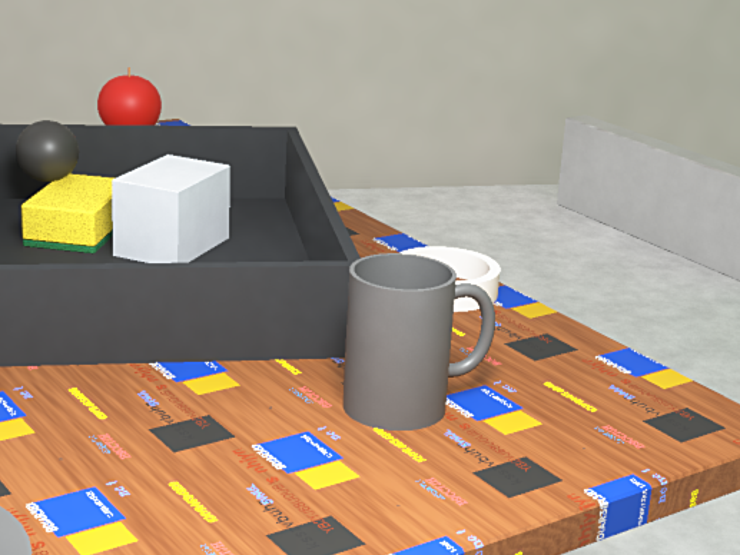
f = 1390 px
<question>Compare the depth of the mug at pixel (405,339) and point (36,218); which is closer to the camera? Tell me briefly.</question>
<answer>Looks like the mug at pixel (405,339).</answer>
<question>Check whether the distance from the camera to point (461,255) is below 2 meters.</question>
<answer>yes</answer>
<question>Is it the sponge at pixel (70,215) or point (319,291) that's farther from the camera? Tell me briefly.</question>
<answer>The sponge at pixel (70,215) is the farther one.</answer>
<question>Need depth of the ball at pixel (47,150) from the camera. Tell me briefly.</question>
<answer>Close to 1.26 meters.</answer>
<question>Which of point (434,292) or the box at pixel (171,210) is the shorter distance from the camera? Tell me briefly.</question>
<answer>Point (434,292) is closer to the camera.</answer>
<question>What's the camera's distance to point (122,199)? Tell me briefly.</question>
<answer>Its depth is about 1.21 meters.</answer>
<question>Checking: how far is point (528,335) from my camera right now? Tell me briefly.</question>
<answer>It's roughly 1.12 meters from the lens.</answer>
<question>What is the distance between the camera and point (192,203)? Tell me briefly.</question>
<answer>Maybe 1.21 meters.</answer>
